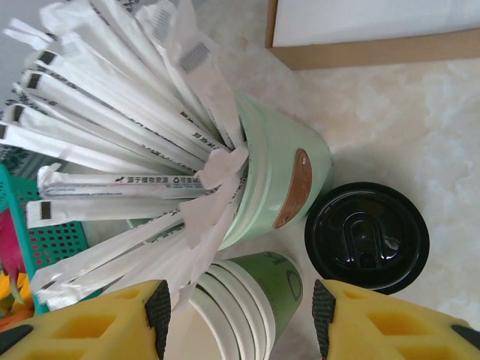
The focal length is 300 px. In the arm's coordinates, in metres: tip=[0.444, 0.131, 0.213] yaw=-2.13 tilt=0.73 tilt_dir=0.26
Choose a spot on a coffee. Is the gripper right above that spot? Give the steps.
Coffee: at (367, 236)
Where the gripper would land: (358, 229)
Offset right in the picture ≈ 0.006 m
Offset up in the picture ≈ -0.006 m
Picture right, in the arm's axes = (cos(yaw), sin(yaw)) = (cos(-2.13), sin(-2.13)) = (-0.531, -0.848)
Picture up, in the arm's axes = (-sin(yaw), cos(yaw)) = (0.848, -0.531)
Move = offset right · picture right + offset up · picture up = 0.006 · (-0.531, -0.848) + (-0.006) · (0.848, -0.531) = (-0.008, -0.002) m
Target = tip + move = (0.444, 0.131) + (-0.008, -0.002) = (0.436, 0.129) m
Length of the move = √((-0.008)² + (-0.002)²) = 0.008 m
Lined up (within 0.02 m)? 0.008 < 0.02, so yes
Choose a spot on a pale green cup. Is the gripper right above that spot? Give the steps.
Pale green cup: at (277, 157)
Where the gripper would land: (358, 229)
Offset right in the picture ≈ -0.022 m
Offset up in the picture ≈ 0.051 m
Picture right, in the arm's axes = (cos(yaw), sin(yaw)) = (cos(-2.13), sin(-2.13)) = (-0.531, -0.848)
Picture up, in the arm's axes = (-sin(yaw), cos(yaw)) = (0.848, -0.531)
Move = offset right · picture right + offset up · picture up = -0.022 · (-0.531, -0.848) + 0.051 · (0.848, -0.531) = (0.055, -0.008) m
Target = tip + move = (0.444, 0.131) + (0.055, -0.008) = (0.499, 0.123) m
Length of the move = √(0.055² + (-0.008)²) = 0.056 m
Lined up (within 0.02 m)? 0.056 ≥ 0.02, so no
